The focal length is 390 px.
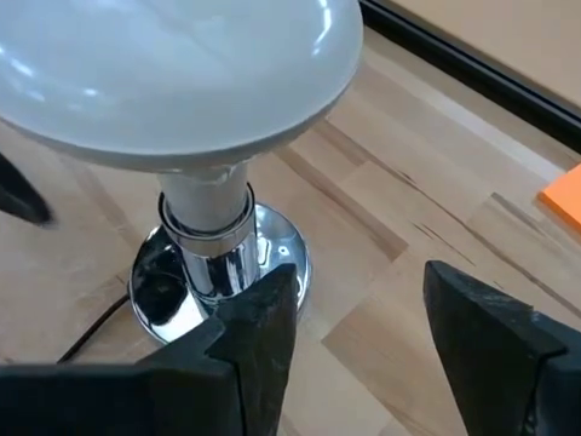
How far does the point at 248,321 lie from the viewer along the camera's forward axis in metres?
0.073

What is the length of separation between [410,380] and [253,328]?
0.169m

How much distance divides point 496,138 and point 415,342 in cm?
20.2

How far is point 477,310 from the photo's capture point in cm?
7.4

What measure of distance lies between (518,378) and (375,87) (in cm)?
32.9

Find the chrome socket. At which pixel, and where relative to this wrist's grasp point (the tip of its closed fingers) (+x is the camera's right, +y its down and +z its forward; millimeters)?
(218, 281), offset (-54, 11, 81)

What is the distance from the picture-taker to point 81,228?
0.848ft

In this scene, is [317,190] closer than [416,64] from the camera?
Yes

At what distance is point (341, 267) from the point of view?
24.7 cm

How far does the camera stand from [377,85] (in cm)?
35.6

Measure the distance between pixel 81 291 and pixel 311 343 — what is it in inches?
5.23

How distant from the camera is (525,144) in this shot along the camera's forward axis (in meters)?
0.318

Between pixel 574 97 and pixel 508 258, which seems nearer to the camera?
pixel 508 258

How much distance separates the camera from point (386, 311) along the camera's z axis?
23.0cm

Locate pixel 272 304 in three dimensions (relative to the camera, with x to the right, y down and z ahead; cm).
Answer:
(-0.3, 1.7, 7.9)

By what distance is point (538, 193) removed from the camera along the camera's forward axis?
0.288 meters

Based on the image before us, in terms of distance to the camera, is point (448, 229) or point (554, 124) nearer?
point (448, 229)

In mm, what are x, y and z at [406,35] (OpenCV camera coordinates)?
(116, -183, 386)
